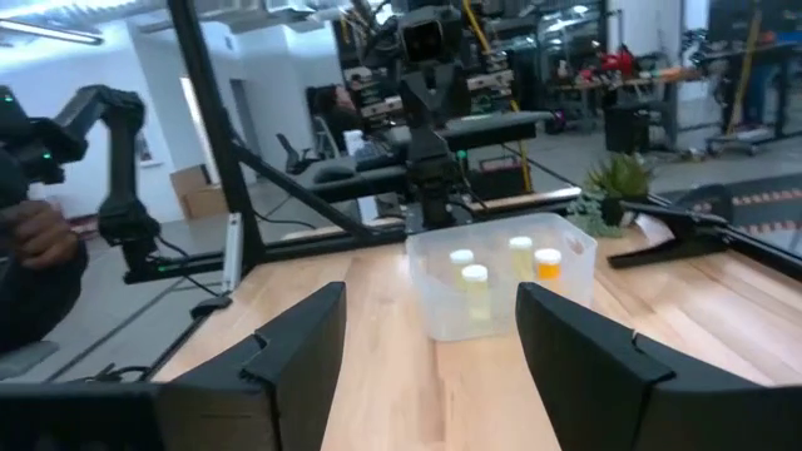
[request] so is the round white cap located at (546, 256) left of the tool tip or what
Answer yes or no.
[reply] no
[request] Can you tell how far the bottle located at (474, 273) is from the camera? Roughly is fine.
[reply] 43 centimetres
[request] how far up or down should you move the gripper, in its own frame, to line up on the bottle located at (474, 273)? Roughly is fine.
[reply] 14 centimetres down
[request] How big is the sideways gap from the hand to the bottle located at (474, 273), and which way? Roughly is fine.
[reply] 7 centimetres to the right
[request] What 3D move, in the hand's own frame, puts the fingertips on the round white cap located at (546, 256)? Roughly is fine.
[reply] 15 centimetres to the right, 13 centimetres down, 31 centimetres forward
